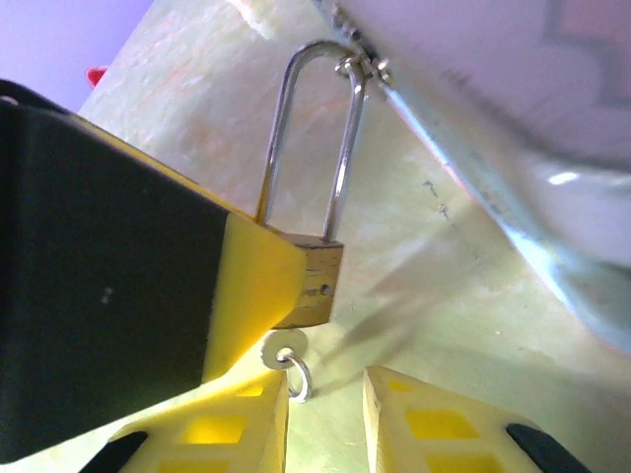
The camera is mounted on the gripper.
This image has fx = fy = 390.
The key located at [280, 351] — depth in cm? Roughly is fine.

about 12 cm

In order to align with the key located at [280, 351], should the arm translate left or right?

left

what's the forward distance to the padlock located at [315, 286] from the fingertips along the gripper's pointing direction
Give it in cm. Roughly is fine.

about 2 cm

